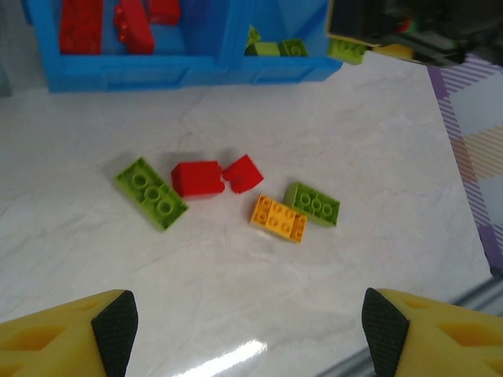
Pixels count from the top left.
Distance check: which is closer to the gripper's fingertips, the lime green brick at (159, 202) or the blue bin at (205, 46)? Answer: lime green brick
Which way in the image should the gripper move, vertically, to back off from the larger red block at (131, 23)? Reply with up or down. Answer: down
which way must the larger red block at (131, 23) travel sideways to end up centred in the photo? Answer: right
